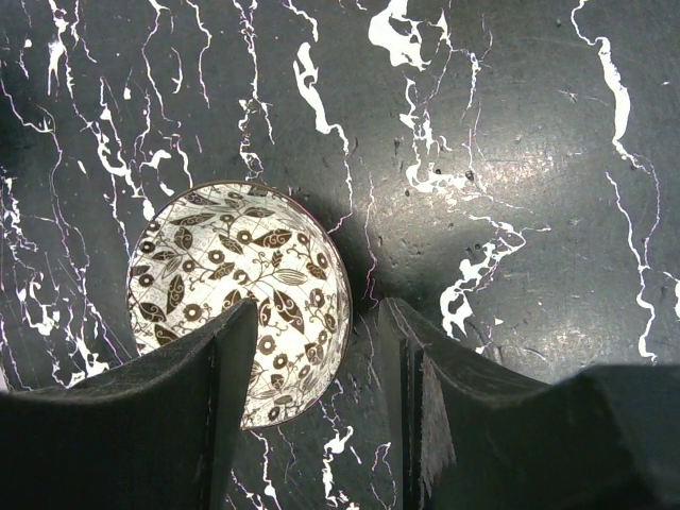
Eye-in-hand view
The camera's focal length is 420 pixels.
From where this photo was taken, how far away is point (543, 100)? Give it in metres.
0.203 metres.

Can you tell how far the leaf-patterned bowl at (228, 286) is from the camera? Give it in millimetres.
242 millimetres.

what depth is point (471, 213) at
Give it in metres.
0.216 metres.

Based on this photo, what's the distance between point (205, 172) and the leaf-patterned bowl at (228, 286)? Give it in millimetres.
72 millimetres.

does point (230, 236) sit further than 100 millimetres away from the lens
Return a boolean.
True

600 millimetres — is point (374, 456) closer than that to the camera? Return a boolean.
True

